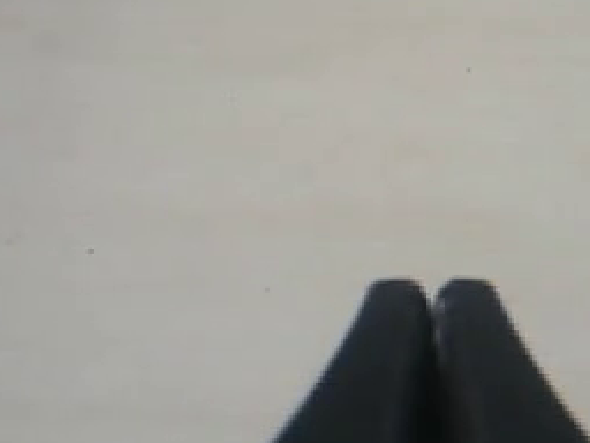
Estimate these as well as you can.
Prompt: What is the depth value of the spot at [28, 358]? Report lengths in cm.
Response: 37.1 cm

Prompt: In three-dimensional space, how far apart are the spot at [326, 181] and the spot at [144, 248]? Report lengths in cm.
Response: 7.1 cm

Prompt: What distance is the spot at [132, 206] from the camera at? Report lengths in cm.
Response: 42.5 cm

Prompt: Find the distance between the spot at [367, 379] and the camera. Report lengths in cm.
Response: 9.6 cm

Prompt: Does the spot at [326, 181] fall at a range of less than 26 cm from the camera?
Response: no

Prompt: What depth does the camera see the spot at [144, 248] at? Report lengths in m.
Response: 0.407 m

